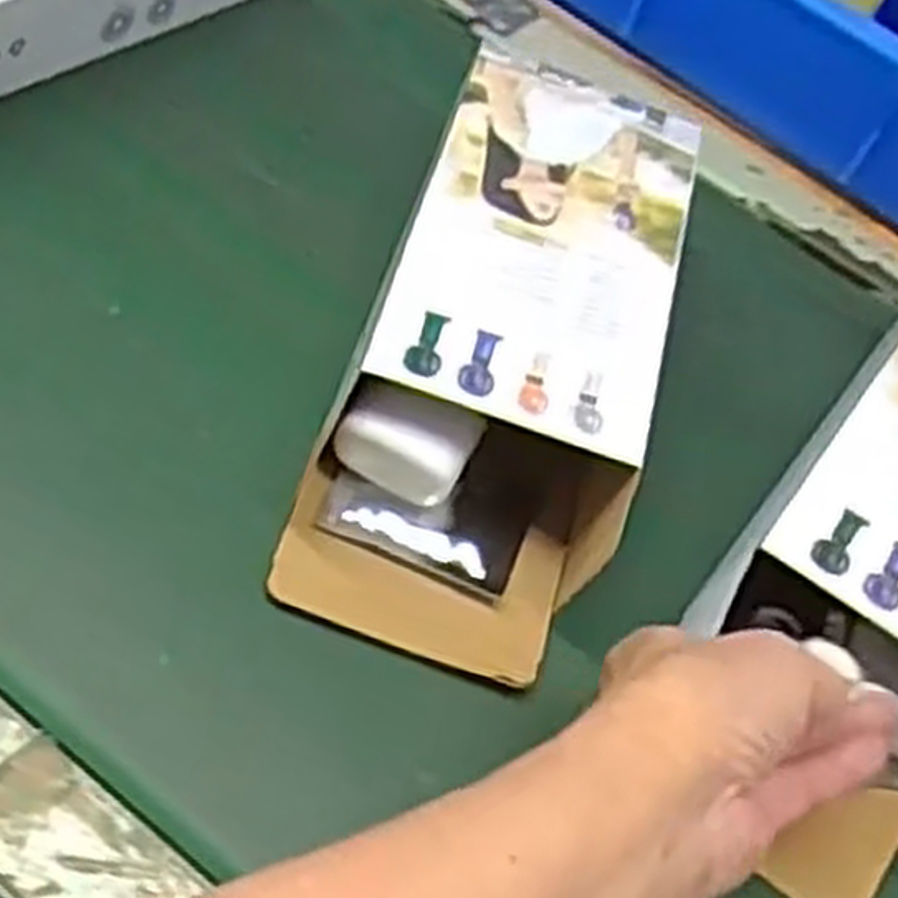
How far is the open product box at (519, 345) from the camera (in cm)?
48.6
